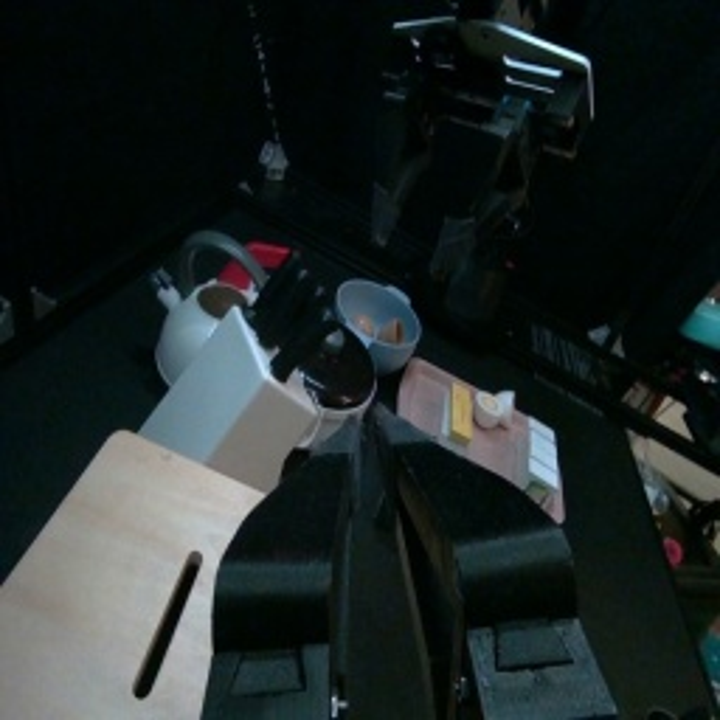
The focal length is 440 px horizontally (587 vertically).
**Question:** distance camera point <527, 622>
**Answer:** 70 millimeters or so.

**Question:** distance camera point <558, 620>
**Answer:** 70 millimeters or so.

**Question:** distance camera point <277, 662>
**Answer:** 70 millimeters or so.

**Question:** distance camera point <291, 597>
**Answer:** 70 millimeters or so.

